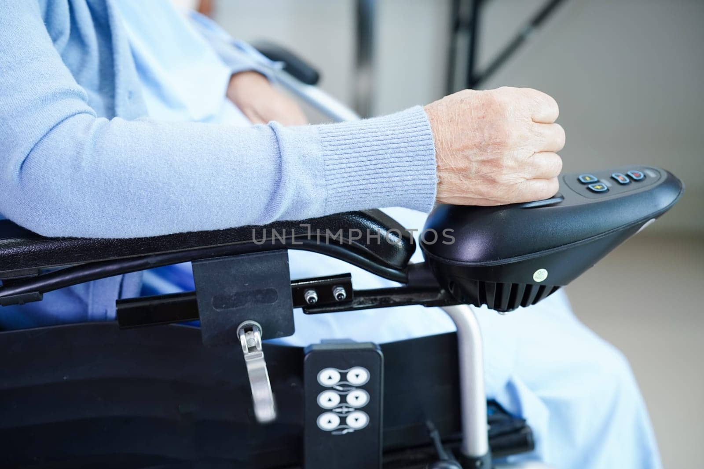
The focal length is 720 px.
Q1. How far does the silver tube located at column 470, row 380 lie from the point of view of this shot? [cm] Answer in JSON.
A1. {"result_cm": 53.2}

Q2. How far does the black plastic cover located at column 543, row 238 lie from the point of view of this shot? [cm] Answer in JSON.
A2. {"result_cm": 46.7}

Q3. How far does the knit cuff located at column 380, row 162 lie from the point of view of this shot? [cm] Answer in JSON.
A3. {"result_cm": 47.0}

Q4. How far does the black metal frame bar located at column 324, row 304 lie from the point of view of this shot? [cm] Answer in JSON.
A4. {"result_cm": 50.8}

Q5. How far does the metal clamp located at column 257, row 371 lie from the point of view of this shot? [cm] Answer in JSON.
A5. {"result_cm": 46.6}

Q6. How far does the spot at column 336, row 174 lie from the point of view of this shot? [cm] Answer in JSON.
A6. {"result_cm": 46.4}

